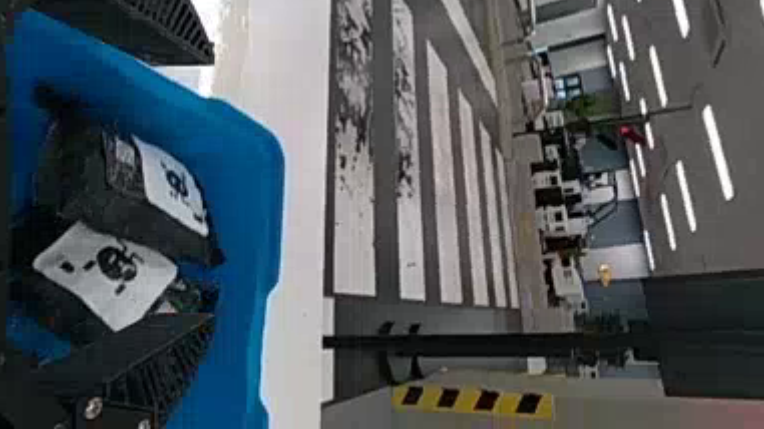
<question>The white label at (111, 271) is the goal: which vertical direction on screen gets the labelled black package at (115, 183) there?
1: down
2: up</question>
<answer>1: down</answer>
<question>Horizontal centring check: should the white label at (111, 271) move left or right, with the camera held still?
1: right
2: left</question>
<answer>1: right</answer>
